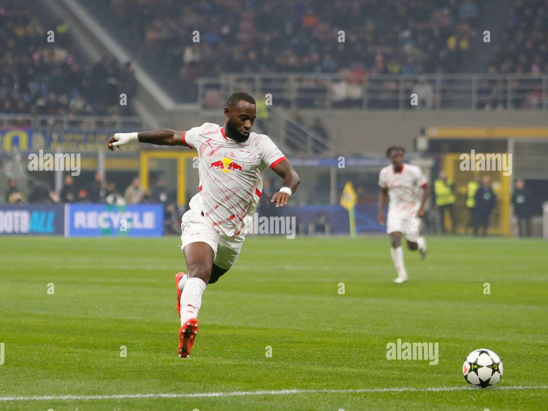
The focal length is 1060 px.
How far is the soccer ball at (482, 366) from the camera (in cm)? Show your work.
Opposite edges: (461, 368), (503, 368)
Real span ≈ 29.0 cm
Apparent span = 503 − 461 = 42 px
Depth = focal length × real span ÷ apparent span = 1060 × 29.0 ÷ 42 = 731.9 cm
